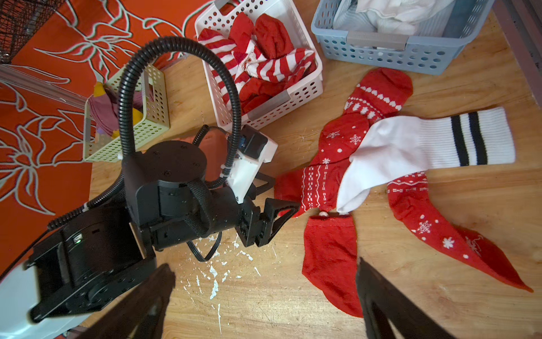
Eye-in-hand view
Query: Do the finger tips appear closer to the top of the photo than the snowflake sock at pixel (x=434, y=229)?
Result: No.
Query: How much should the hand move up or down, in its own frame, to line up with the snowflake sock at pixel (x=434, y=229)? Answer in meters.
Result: Move 0.083 meters down.
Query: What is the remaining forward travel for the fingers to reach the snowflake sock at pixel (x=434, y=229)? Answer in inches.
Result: The snowflake sock at pixel (x=434, y=229): 4.6 inches.
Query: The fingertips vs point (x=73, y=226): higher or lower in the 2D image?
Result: The fingertips are lower in the 2D image.
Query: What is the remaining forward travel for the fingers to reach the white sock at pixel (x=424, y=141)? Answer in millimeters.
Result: Roughly 206 millimeters.
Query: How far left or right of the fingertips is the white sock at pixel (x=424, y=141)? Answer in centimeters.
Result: From here, 23.6 centimeters to the right.
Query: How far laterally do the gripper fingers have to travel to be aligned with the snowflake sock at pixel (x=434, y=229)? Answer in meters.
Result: 0.209 meters to the right, approximately.
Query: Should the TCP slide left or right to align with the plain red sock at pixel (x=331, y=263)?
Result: Right.
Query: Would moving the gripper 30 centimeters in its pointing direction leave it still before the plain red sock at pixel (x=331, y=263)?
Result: No
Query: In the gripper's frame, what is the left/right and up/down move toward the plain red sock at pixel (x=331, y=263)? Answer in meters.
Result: Move the gripper 0.106 meters to the right and 0.183 meters down.
